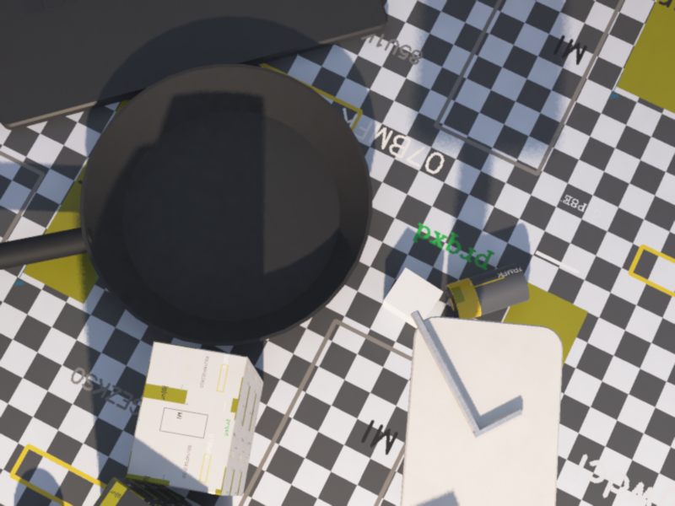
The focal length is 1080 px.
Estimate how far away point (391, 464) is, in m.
0.879
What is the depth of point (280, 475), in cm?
87.7
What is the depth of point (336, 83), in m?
0.953
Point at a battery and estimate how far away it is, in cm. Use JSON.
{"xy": [488, 292], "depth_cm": 87.8}
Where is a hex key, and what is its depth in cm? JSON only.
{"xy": [456, 388], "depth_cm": 63.7}
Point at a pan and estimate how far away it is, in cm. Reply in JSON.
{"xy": [219, 206], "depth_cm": 92.4}
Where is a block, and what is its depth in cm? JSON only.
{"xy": [412, 297], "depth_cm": 88.2}
